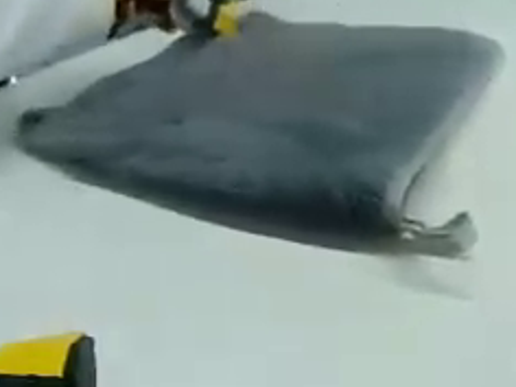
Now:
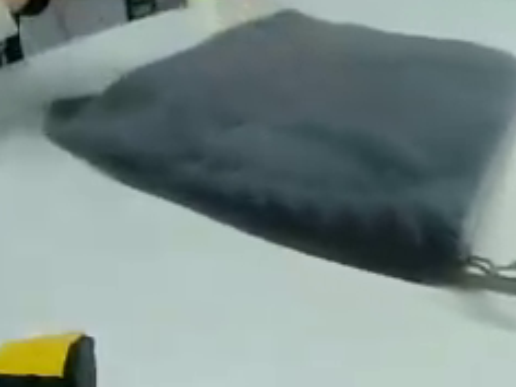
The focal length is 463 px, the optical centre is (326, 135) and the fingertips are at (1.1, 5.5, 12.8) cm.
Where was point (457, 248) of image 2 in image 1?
[382, 210]
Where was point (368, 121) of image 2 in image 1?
[314, 103]
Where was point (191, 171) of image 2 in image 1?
[134, 163]
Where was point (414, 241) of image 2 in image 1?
[341, 207]
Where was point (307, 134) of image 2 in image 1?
[252, 120]
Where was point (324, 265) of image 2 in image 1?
[268, 242]
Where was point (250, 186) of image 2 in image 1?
[187, 171]
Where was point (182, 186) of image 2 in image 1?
[133, 179]
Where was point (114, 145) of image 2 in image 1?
[72, 147]
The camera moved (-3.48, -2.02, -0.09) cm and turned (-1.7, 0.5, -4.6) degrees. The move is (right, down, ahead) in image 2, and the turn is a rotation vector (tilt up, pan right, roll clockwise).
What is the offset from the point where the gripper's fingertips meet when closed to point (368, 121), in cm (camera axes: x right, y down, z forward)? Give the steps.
Same point in image 1: (314, 103)
Lens distortion: small
With the camera's turn undone = (314, 103) rotated by (1.7, -0.5, 4.6) degrees = (313, 88)
Disparity in x = 313 - 368 = -55 px
Pixels from centre = 313 - 326 = -13 px
Depth = (focal length × move right - pixels from centre × move ahead) / disparity = (463 × (-3.48) - (-13) × (-0.09)) / (-55) = (-1611.24 - 1.17) / (-55) = -1612.41 / (-55) = 29.3 cm
Right of the camera = (x - centre x) × depth / focal length = (368 - 326) × 29.3 / 463 = 2.7 cm
Down from the camera = (y - centre y) × depth / focal length = (121 - 135) × 29.3 / 463 = -0.9 cm
From the fingertips = (right, down, depth) - fingertips = (2.7, -0.9, 29.3) - (1.1, 5.5, 12.8) = (1.6, -6.4, 16.5) cm
Is that point where the fingertips would close? no
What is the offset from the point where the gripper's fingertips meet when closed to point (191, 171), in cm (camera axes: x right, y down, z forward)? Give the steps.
Same point in image 1: (134, 163)
Lens distortion: too large to triangulate
Depth ≈ 24.5 cm
Right of the camera ≈ -7.4 cm
Down from the camera ≈ 2.0 cm
From the fingertips = (right, down, depth) - fingertips = (-7.4, 2.0, 24.5) - (1.1, 5.5, 12.8) = (-8.5, -3.5, 11.7) cm
Is that point where the fingertips would close? no
